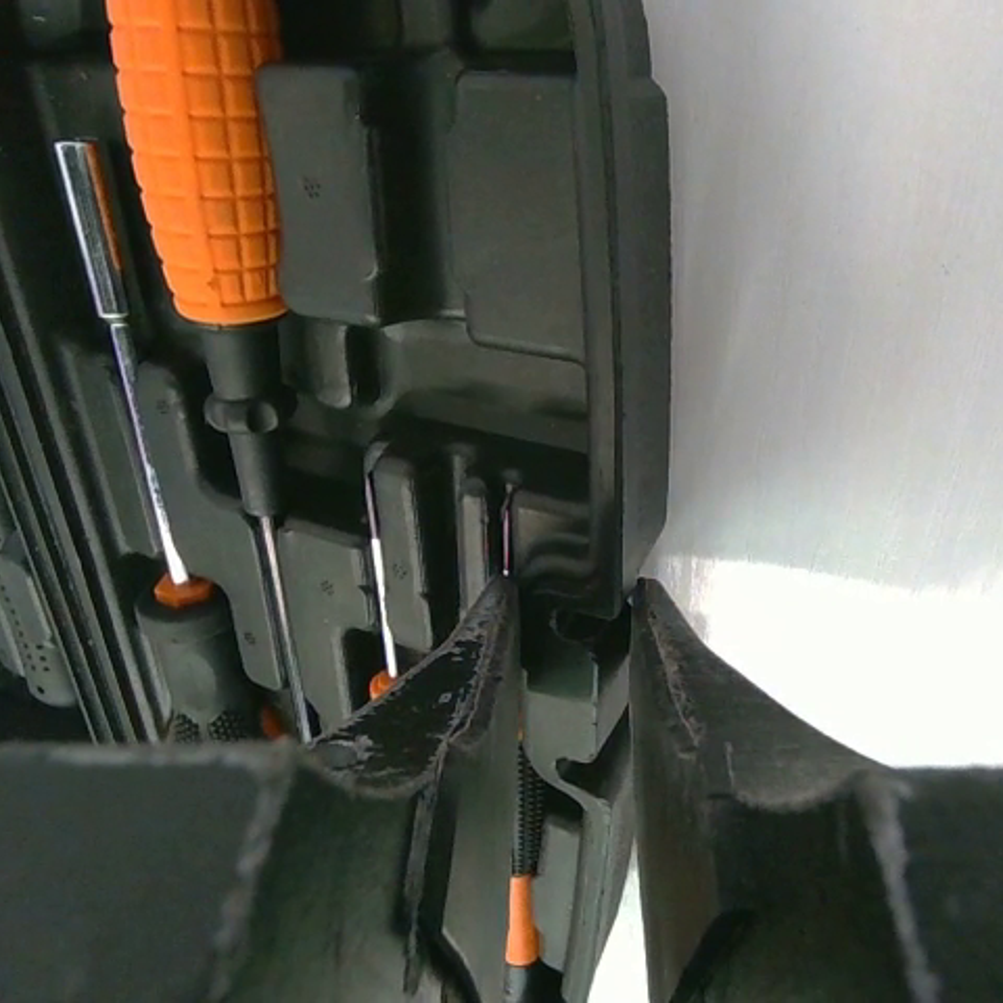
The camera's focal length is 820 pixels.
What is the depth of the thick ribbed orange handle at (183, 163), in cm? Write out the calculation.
Actual size ≈ 2.3 cm
Edges: (132, 164), (270, 162)
Apparent size = sqrt((270 - 132)^2 + (164 - 162)^2) = 138 px
Distance = focal length * actual size / apparent size = 820 * 2.3 / 138 = 13.7 cm
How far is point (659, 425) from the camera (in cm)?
13.0
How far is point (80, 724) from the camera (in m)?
0.280
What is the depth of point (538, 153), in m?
0.107
